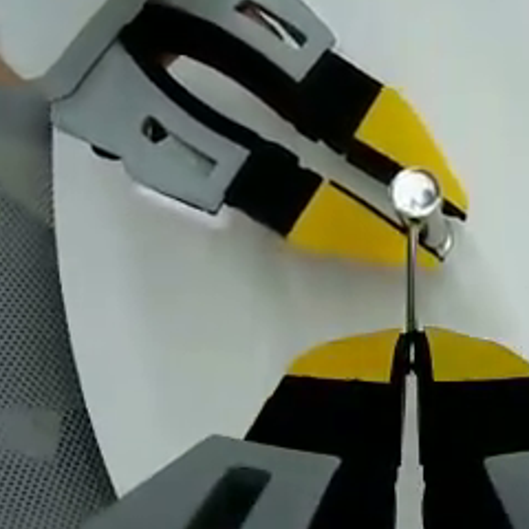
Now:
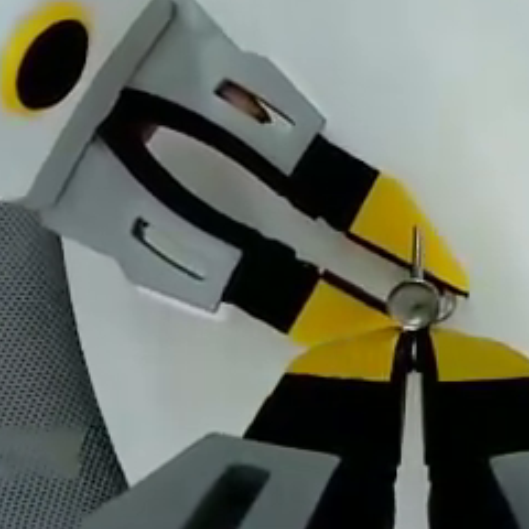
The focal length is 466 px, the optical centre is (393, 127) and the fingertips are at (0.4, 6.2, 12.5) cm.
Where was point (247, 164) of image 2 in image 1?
[256, 80]
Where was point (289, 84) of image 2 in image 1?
[305, 7]
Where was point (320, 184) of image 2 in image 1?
[327, 97]
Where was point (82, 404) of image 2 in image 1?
[58, 368]
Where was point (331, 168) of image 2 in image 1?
[339, 81]
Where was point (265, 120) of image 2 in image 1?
[279, 37]
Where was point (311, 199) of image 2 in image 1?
[316, 114]
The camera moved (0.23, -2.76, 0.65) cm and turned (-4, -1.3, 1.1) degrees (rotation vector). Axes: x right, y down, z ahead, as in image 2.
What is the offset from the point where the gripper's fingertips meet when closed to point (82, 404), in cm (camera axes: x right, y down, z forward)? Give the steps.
Same point in image 1: (58, 368)
Lens distortion: too large to triangulate
Depth ≈ 19.2 cm
Right of the camera ≈ -18.4 cm
Down from the camera ≈ 16.4 cm
From the fingertips = (right, down, depth) - fingertips = (-18.4, 16.4, 19.2) - (0.4, 6.2, 12.5) = (-18.8, 10.2, 6.7) cm
Would the fingertips close on that exact spot? no
